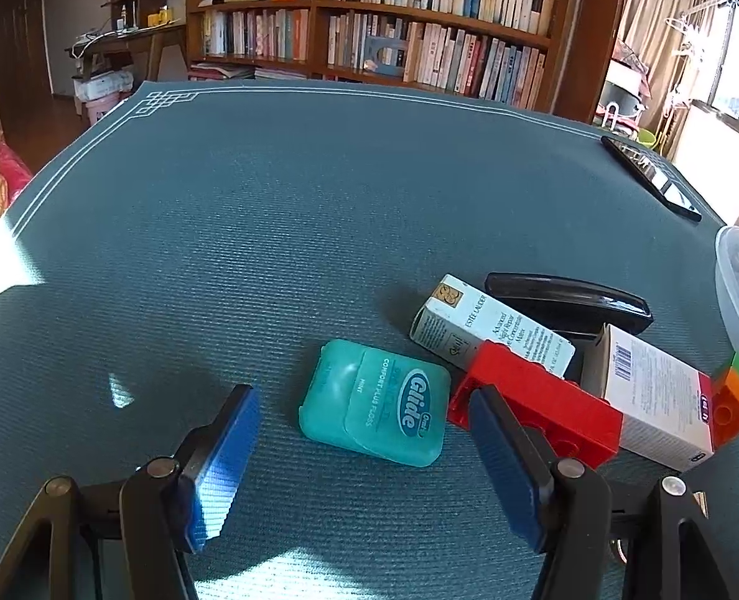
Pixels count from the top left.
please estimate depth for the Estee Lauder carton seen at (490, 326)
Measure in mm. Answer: Close to 146 mm.
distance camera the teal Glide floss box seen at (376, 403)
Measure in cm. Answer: Maybe 12.7 cm.
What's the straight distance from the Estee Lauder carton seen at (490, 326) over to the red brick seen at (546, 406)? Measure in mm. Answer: Around 41 mm, point to point.
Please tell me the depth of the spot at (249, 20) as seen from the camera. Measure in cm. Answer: Roughly 124.9 cm.
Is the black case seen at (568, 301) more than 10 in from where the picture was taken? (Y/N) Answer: N
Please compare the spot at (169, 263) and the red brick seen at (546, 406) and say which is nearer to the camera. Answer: The closer one is the red brick seen at (546, 406).
